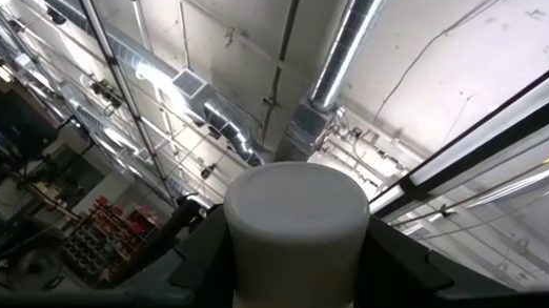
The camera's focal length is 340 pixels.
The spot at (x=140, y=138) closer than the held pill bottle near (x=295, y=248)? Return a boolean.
false
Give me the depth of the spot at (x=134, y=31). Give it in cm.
The estimated depth of the spot at (x=134, y=31) from the camera is 404.3 cm.
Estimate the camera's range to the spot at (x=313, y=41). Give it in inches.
Seen from the camera, the spot at (x=313, y=41) lies at a depth of 107.0 in.
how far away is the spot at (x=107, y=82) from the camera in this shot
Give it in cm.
The estimated depth of the spot at (x=107, y=82) from the camera is 494.3 cm.
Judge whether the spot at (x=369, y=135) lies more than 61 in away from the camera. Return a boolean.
true
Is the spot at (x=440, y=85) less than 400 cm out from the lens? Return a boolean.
true
